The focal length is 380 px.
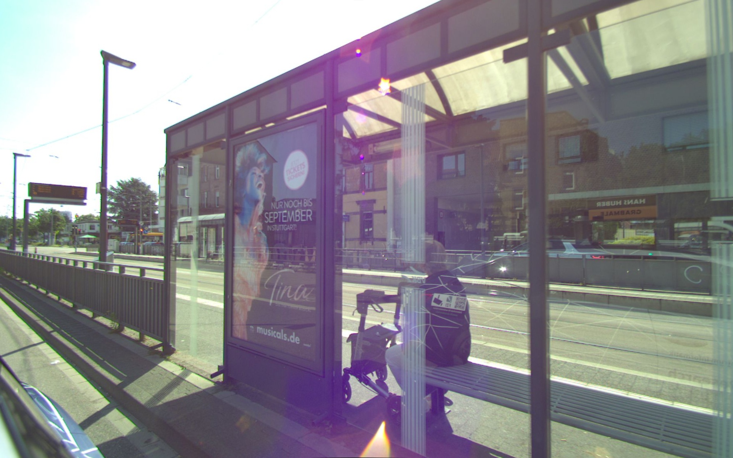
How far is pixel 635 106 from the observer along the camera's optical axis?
9.65ft

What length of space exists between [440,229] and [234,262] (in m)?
24.5

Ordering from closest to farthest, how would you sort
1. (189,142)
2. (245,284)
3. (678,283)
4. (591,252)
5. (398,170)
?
(398,170) < (189,142) < (678,283) < (591,252) < (245,284)

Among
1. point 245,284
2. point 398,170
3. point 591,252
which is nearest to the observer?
point 398,170

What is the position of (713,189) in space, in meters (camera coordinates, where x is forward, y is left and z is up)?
(16.70, -15.47, 1.64)

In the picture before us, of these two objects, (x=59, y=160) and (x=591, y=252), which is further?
(x=59, y=160)

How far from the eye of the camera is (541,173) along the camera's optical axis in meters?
1.76

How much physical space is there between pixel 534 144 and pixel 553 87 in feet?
0.81

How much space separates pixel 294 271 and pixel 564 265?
1074 centimetres

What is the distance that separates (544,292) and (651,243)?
29671 millimetres

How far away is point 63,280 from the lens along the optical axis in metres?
8.17

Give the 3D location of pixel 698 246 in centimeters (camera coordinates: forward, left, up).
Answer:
(1716, -1520, -83)

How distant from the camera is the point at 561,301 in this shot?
31.8 ft

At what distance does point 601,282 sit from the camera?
1107cm

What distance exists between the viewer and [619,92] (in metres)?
3.07

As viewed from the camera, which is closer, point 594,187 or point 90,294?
point 90,294

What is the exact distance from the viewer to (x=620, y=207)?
2598 cm

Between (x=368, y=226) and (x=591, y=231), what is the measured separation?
37.2m

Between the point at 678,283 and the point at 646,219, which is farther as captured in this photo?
the point at 646,219

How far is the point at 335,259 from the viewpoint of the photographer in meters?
18.6

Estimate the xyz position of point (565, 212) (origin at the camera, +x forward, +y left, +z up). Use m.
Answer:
(1.72, -0.93, 0.07)

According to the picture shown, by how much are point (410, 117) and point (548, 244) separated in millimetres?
1021

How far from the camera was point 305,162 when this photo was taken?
2.87 meters
